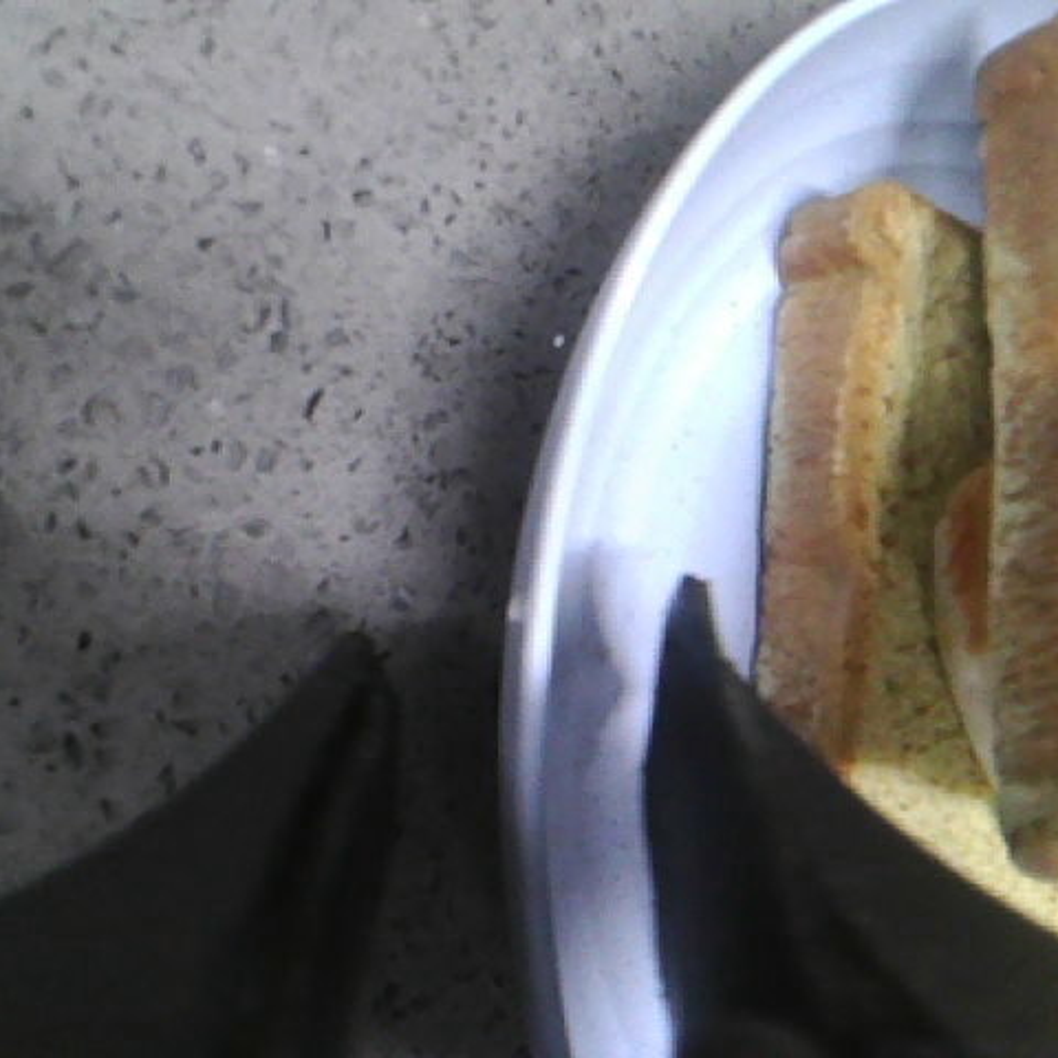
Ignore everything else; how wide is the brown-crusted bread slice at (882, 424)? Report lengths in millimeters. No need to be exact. roughly 26 mm
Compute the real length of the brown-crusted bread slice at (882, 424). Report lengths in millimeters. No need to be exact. roughly 72 mm
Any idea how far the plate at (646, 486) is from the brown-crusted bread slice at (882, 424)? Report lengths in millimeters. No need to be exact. roughly 33 mm
